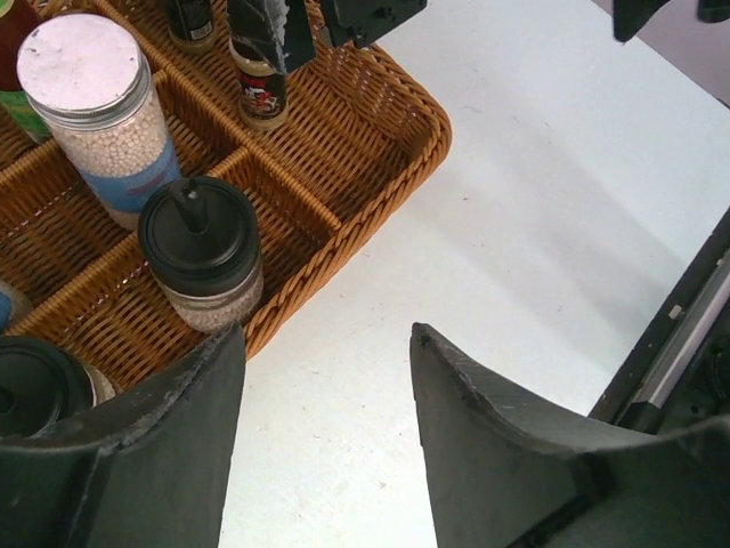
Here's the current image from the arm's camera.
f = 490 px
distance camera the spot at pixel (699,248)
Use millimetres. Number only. 459
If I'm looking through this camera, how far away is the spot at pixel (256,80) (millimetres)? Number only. 340
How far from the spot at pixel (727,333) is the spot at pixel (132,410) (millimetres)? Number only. 483
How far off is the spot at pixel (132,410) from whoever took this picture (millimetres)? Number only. 79
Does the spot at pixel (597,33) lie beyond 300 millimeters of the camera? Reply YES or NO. YES
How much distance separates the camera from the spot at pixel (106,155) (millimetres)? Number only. 250
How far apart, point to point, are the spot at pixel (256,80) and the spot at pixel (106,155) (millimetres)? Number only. 131
